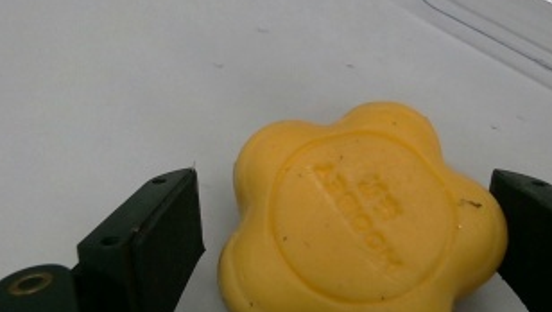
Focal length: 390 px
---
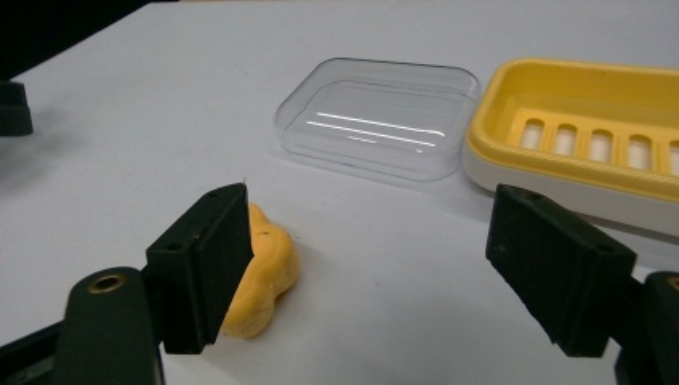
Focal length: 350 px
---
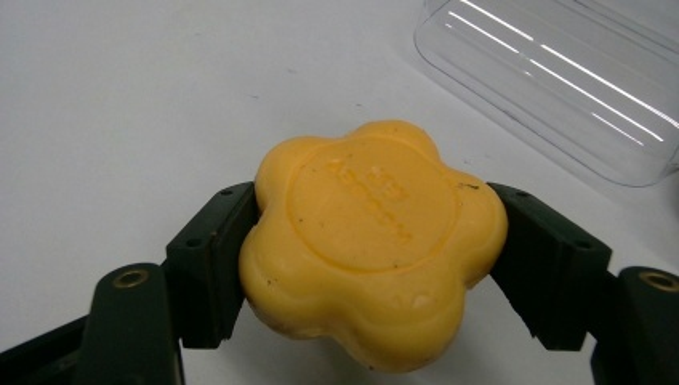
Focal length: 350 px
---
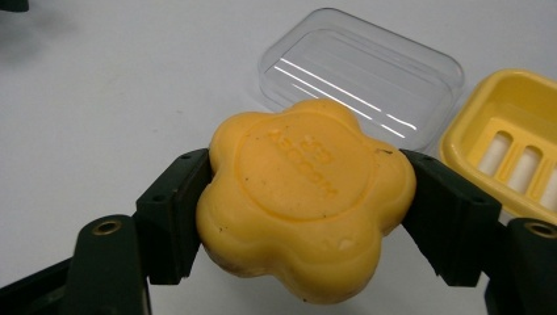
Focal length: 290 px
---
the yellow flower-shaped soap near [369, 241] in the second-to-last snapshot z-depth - 6.8 centimetres.
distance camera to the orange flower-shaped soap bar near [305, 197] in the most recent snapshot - 6.8 centimetres.
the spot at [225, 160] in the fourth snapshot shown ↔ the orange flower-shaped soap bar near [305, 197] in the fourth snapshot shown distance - 2.4 centimetres.
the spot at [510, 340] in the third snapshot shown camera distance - 11.9 centimetres.
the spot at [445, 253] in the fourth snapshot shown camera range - 7.2 centimetres.
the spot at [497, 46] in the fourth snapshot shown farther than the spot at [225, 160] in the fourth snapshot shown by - 15.5 centimetres.
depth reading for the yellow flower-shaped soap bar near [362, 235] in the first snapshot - 7.6 centimetres.
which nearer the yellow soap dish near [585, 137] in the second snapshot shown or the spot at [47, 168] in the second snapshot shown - The yellow soap dish near [585, 137] in the second snapshot shown.
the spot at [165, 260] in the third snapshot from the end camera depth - 6.5 centimetres.
